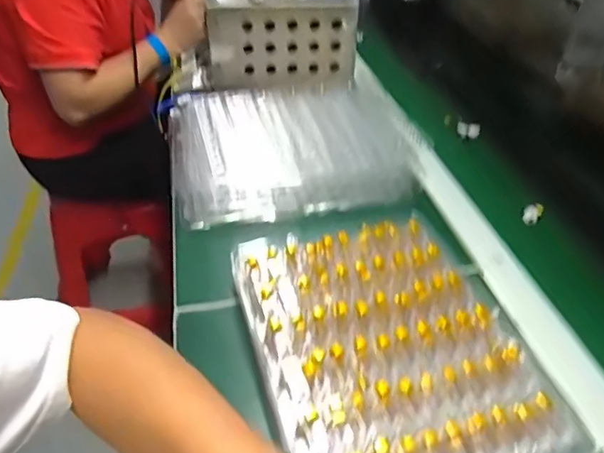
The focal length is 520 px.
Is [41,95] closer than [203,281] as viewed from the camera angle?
No

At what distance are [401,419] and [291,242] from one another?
0.190m

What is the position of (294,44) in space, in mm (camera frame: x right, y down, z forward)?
(-10, -251, 706)

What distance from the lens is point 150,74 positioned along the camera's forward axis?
3.062 ft

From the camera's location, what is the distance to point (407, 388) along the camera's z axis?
369 mm

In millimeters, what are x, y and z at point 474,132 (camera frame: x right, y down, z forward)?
(249, -136, 744)

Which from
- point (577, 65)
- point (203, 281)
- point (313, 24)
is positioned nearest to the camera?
point (203, 281)

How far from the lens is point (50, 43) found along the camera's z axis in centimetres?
79.5

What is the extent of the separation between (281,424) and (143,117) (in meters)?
0.784

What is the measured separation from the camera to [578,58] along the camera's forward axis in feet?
2.781

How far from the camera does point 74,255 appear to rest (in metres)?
1.222

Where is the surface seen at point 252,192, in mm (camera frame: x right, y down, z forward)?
(-53, -38, 559)

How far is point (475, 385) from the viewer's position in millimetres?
380

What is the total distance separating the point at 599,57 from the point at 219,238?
0.701m

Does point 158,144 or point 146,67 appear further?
point 158,144

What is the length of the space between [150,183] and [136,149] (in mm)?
103

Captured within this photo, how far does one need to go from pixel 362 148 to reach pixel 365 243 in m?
0.141

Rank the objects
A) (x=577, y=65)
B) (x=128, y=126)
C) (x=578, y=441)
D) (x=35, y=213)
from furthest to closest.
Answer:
(x=35, y=213)
(x=128, y=126)
(x=577, y=65)
(x=578, y=441)

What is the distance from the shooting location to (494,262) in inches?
21.10

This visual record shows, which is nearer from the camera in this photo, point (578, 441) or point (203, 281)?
point (578, 441)

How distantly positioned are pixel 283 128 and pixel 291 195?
0.324ft

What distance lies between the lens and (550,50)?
3.779 feet

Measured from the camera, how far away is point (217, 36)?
686 mm
